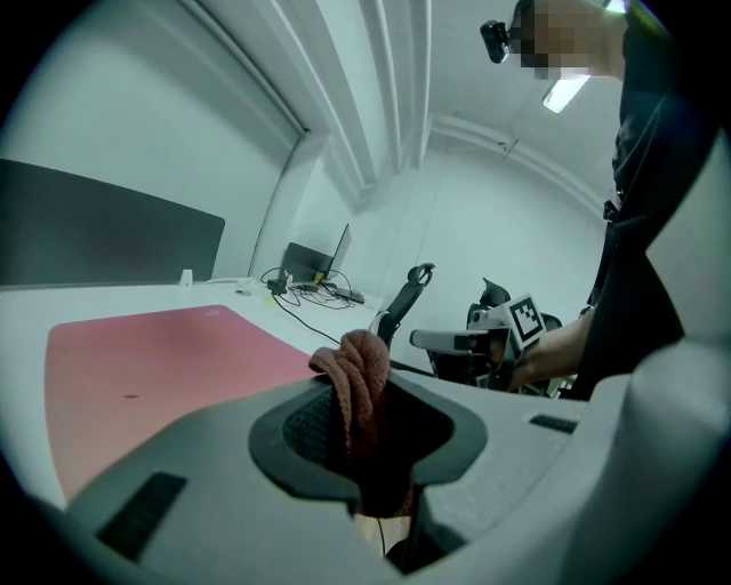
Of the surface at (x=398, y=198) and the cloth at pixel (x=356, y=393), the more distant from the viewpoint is the surface at (x=398, y=198).
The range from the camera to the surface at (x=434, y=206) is 5.9 feet.
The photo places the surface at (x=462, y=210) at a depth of 5.7 feet.
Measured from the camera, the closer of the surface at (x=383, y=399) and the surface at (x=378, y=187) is the surface at (x=383, y=399).
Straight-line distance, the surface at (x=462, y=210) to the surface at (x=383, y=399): 7.2 feet.
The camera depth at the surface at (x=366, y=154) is 4.4 feet.
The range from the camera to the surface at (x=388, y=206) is 6.1 feet.
